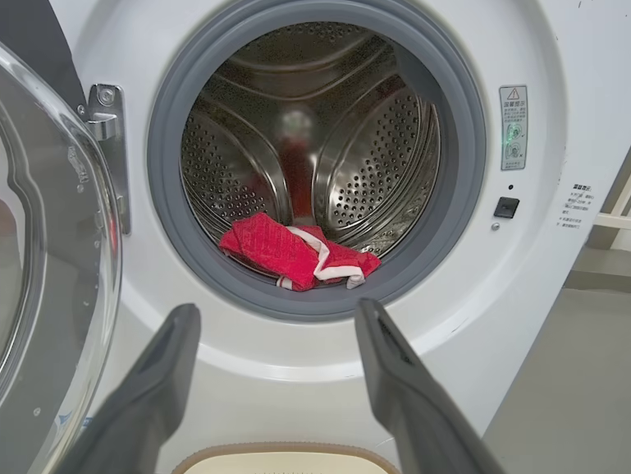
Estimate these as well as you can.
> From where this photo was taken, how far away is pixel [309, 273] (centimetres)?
47.7 cm
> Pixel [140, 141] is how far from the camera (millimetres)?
345 mm
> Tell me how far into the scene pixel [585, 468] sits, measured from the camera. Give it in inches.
26.9 in
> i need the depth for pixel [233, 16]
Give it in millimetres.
310 mm
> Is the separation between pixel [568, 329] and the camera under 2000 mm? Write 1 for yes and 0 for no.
1
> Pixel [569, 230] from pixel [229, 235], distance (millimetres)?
360 mm
